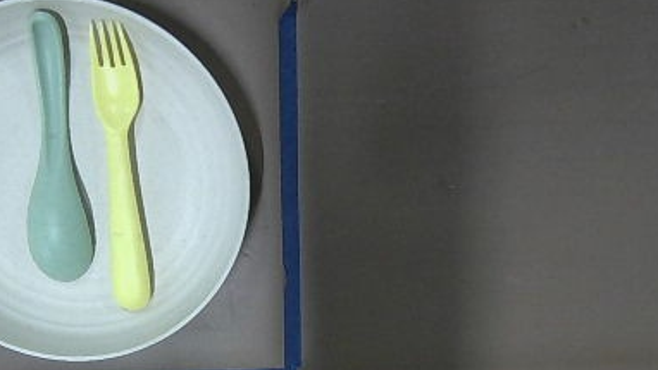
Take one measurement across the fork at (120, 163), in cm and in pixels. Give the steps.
Physical span ≈ 15.9 cm
Endpoints: (112, 23), (129, 308)
Apparent span = sqrt((129 - 112)^2 + (308 - 23)^2) = 286 px
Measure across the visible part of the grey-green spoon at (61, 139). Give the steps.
Physical span ≈ 14.2 cm
Endpoints: (61, 23), (61, 279)
Apparent span = 279 - 23 = 256 px
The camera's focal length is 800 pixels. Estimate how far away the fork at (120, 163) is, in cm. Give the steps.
Depth = focal length * physical span / apparent span = 800 * 15.9 / 286 = 44.5 cm
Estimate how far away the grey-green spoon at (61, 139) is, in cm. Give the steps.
Depth = focal length * physical span / apparent span = 800 * 14.2 / 256 = 44.4 cm
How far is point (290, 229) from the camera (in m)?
0.47
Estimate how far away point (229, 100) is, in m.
0.44
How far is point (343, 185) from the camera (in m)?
0.46
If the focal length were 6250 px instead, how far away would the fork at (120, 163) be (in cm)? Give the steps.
Depth = focal length * physical span / apparent span = 6250 * 15.9 / 286 = 347.5 cm
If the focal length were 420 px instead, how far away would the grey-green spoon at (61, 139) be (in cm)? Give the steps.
Depth = focal length * physical span / apparent span = 420 * 14.2 / 256 = 23.3 cm
